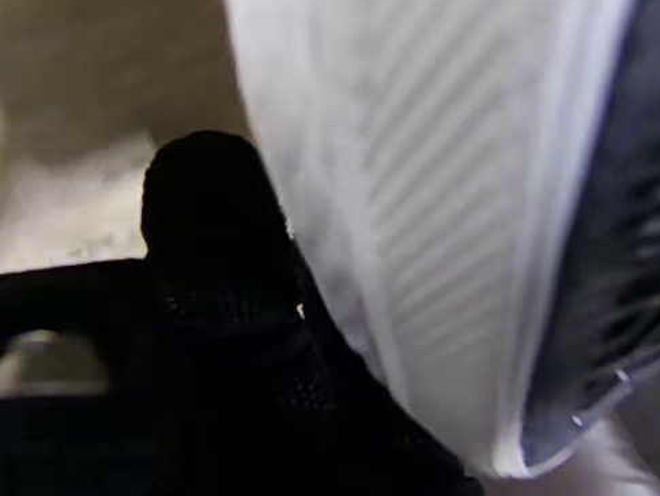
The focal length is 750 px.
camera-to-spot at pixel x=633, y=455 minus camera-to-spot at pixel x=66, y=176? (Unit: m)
By about 0.394 metres.
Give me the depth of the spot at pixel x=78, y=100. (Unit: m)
Close to 0.091 metres.
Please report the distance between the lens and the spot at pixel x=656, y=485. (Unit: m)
0.489 metres from the camera.
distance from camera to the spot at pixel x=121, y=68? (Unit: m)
Approximately 0.090 metres.
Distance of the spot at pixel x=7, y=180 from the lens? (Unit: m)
Depth: 0.099 metres.
